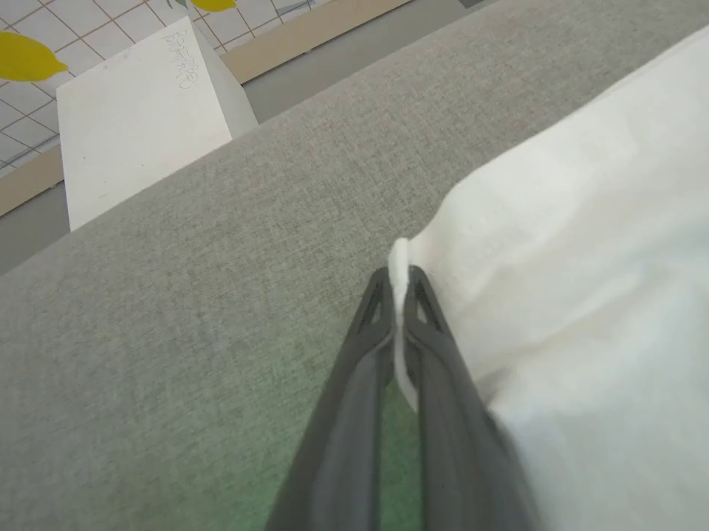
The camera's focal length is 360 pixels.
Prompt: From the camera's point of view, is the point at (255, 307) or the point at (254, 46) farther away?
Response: the point at (254, 46)

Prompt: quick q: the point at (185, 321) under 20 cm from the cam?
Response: Yes.

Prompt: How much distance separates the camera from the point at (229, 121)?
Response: Roughly 44.8 cm.

